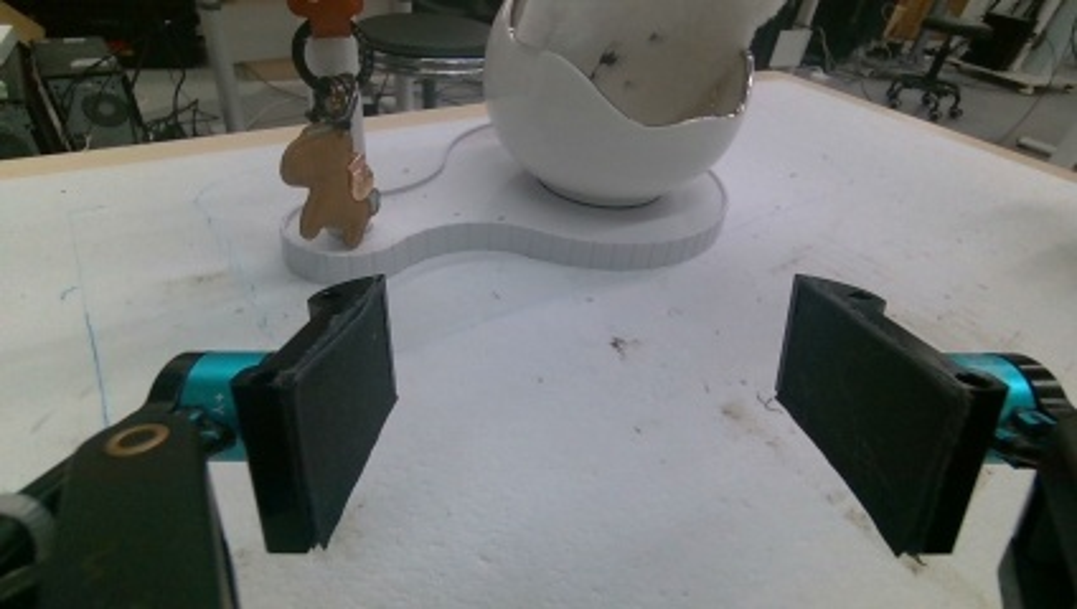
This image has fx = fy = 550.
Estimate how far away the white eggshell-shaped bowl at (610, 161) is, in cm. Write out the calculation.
True span ≈ 12.2 cm
Edges: (486, 88), (729, 142)
Span in pixels = √((729 - 486)² + (142 - 88)²) = 249 px
Distance = focal length · true span / span in pixels = 550 · 12.2 / 249 = 26.9 cm
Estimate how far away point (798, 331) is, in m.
0.102
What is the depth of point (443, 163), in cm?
32.2
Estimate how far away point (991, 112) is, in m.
3.382
